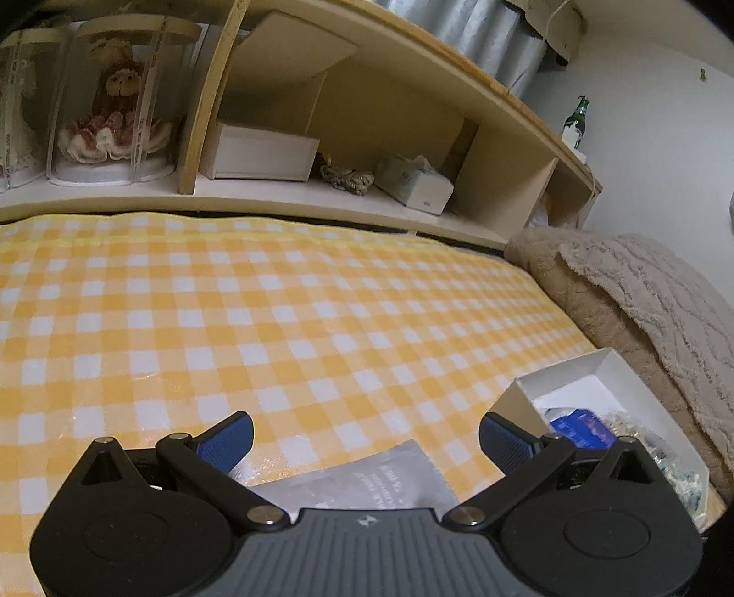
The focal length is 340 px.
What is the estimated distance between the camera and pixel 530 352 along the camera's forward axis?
401 millimetres

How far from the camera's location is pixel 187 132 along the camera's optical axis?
29.3cm

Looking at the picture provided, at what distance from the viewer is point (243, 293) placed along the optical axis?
0.27m

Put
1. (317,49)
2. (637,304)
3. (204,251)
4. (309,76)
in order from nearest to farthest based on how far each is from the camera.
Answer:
(204,251)
(317,49)
(309,76)
(637,304)

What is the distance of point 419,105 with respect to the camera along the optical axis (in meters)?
0.63

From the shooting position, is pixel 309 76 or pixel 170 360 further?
pixel 309 76

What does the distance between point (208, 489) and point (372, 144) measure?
728 mm

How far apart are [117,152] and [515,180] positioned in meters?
0.78

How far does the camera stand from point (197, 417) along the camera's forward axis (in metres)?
0.17

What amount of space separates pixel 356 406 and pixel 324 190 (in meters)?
0.39

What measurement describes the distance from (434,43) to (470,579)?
0.50 meters

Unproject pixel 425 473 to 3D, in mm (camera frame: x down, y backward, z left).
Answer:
(84, -195, -35)

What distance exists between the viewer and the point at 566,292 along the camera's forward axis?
592 mm

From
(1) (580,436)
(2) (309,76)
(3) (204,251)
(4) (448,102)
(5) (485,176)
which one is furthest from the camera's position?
(5) (485,176)

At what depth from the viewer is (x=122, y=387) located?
0.16m

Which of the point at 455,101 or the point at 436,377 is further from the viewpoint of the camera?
the point at 455,101

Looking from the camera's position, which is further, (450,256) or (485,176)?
(485,176)

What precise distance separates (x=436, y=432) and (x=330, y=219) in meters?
0.32

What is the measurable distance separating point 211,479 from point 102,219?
13.11 inches

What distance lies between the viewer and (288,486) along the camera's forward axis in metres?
0.15

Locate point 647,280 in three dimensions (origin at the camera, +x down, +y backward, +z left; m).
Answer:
(-0.103, -0.478, -0.529)

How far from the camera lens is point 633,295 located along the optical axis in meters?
0.49

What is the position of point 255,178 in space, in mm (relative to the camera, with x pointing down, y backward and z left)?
(-223, -435, 159)
